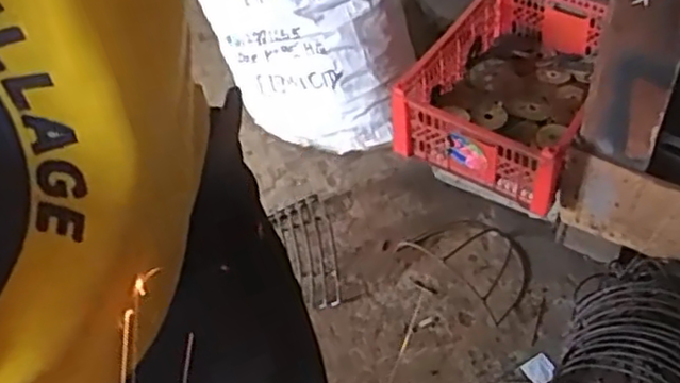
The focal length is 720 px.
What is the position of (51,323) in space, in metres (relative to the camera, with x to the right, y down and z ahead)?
(-0.094, 0.046, 0.266)

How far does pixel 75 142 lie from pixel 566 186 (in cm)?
110.6

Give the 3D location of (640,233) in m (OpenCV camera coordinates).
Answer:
(0.526, 0.071, 1.193)

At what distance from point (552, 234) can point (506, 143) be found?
30.9 cm

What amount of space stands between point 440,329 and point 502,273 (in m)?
0.17

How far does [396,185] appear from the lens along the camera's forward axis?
4.914 ft

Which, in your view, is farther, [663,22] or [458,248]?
[458,248]

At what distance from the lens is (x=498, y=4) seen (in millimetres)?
1512

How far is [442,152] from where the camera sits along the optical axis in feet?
4.25

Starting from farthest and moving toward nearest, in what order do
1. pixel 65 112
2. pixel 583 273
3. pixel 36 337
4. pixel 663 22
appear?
pixel 583 273, pixel 663 22, pixel 36 337, pixel 65 112

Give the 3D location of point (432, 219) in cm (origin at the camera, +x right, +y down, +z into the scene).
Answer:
(18.8, 5.6, 142.9)

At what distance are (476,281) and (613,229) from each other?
27.7 cm

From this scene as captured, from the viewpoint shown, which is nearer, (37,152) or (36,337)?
(37,152)

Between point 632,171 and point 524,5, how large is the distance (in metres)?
0.51

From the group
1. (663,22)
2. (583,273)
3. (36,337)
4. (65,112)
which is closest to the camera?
(65,112)

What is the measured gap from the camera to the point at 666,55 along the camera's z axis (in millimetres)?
951

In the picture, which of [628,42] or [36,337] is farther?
[628,42]

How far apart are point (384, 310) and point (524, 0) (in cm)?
70.0

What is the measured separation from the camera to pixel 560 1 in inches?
55.94

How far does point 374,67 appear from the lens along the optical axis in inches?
56.59

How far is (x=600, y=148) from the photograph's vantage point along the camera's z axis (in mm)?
1140

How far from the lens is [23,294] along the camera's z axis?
0.848 feet

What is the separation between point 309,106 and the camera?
150.7 centimetres
